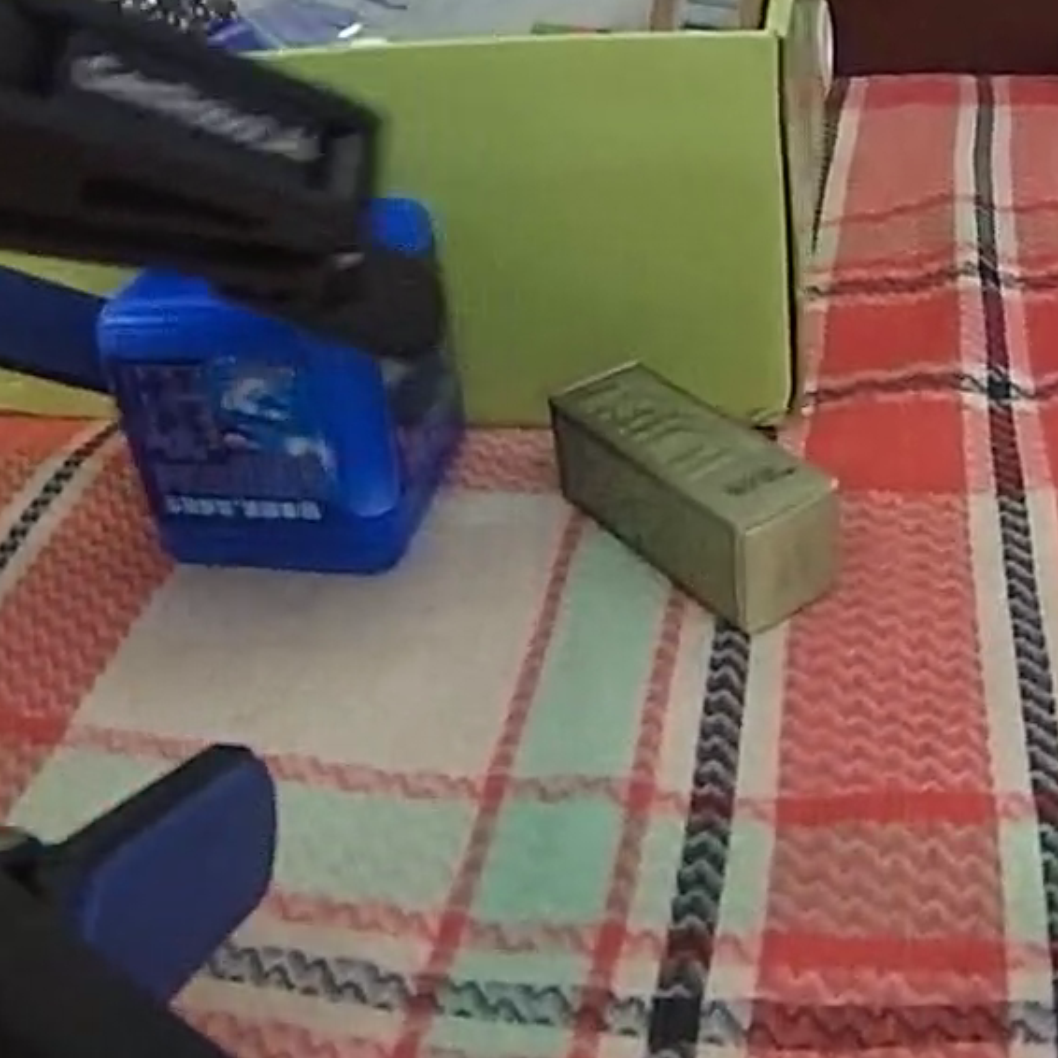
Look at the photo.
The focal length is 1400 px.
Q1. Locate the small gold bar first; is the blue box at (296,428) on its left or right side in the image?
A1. left

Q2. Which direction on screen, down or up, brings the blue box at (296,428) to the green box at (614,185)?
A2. up

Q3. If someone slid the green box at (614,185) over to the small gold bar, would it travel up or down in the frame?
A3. down

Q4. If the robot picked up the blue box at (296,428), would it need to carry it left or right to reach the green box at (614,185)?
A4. right

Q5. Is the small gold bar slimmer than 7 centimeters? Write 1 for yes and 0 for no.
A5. 1

